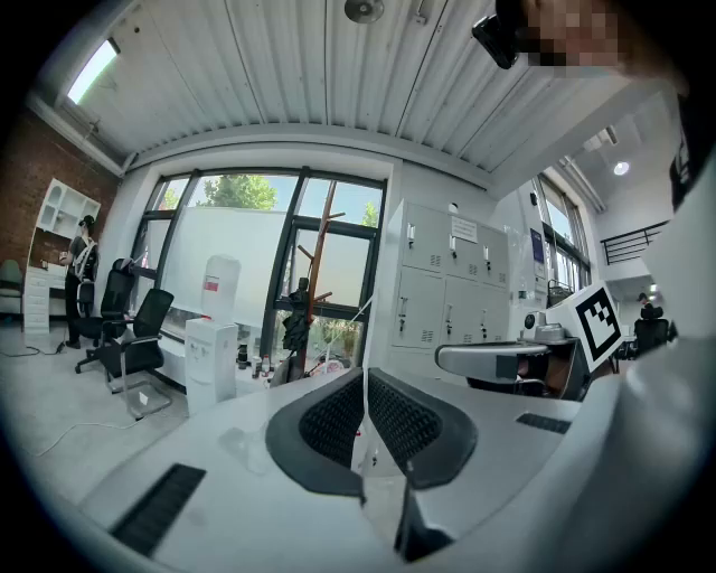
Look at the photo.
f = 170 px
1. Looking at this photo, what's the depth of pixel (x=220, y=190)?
62.5in
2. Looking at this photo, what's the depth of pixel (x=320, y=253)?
28.2in
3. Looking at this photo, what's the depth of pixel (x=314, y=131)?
51.8in
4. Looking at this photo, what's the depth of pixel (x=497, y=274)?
39.7in
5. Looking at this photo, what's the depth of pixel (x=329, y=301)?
66.7in
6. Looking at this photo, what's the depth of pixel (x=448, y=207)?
61.3in
